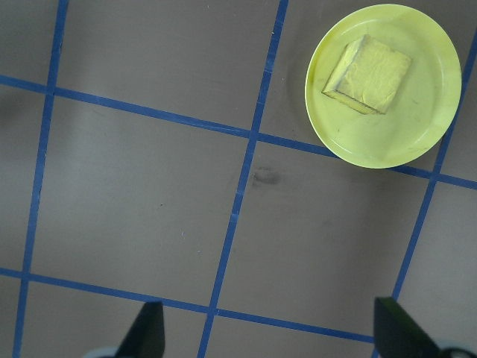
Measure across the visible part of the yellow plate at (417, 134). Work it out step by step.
True span ≈ 18.3 cm
Edge pixels: (305, 86), (460, 86)
Span in the image = 460 - 305 = 155 px
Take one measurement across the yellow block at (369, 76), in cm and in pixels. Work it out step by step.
True span ≈ 7.4 cm
Edge pixels: (338, 60), (397, 91)
Span in the image = √((397 - 338)² + (91 - 60)²) = 67 px
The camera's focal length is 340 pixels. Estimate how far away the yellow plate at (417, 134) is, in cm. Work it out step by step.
Distance from the camera = focal length × true span / span in the image = 340 × 18.3 / 155 = 40.1 cm
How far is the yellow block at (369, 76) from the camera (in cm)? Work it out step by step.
Distance from the camera = focal length × true span / span in the image = 340 × 7.4 / 67 = 37.6 cm
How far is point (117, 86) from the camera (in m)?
0.40
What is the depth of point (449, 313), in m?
0.48
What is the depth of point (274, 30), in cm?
39.8
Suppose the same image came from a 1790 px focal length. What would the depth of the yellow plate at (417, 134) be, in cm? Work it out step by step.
Distance from the camera = focal length × true span / span in the image = 1790 × 18.3 / 155 = 211.3 cm
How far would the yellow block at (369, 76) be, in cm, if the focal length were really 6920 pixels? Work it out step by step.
Distance from the camera = focal length × true span / span in the image = 6920 × 7.4 / 67 = 764.3 cm
